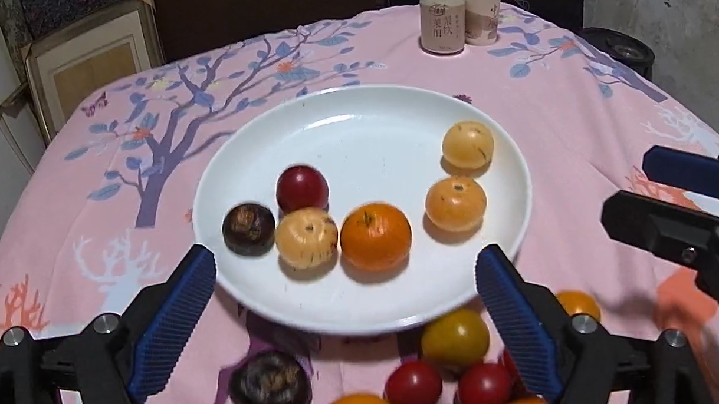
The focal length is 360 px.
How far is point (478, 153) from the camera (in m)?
0.274
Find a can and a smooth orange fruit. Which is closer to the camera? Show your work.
Can: pixel (443, 3), depth ≈ 45.0 cm
Smooth orange fruit: pixel (374, 232), depth ≈ 21.4 cm
Compare the depths: 21.4 < 45.0
Closer: smooth orange fruit
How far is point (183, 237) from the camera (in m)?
0.281
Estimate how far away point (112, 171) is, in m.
0.369
